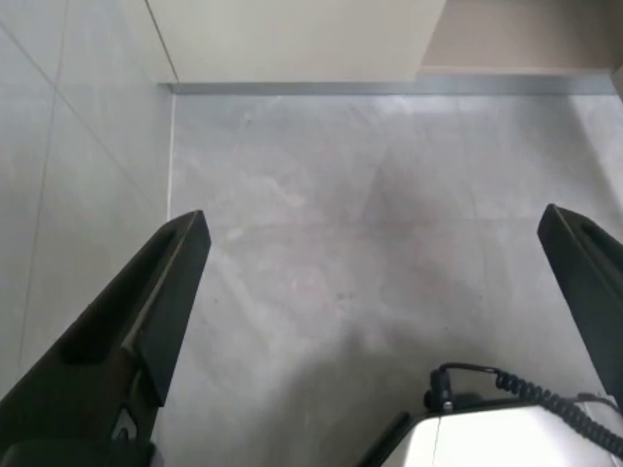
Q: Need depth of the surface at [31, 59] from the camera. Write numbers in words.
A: Three hundred seventy millimetres.
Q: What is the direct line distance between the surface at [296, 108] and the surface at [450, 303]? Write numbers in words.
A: Four hundred seventeen millimetres.
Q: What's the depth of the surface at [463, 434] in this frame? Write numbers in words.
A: Four hundred sixty-nine millimetres.
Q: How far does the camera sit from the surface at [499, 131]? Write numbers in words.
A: Seven hundred eighty-five millimetres.
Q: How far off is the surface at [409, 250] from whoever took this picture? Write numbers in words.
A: Seven hundred twenty millimetres.
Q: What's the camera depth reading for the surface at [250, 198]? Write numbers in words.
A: Seven hundred fifty-one millimetres.
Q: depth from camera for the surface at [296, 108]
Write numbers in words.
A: Seven hundred ninety-two millimetres.
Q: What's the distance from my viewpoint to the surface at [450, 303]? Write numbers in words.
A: Six hundred ninety-seven millimetres.
